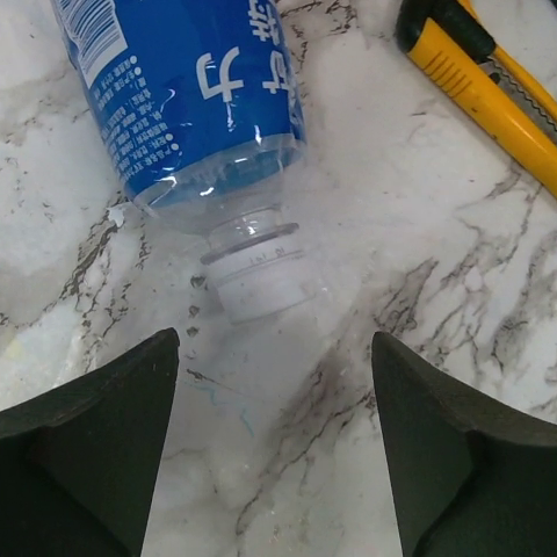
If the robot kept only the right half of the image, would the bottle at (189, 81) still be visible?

no

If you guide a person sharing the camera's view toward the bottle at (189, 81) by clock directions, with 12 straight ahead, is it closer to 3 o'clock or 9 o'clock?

9 o'clock

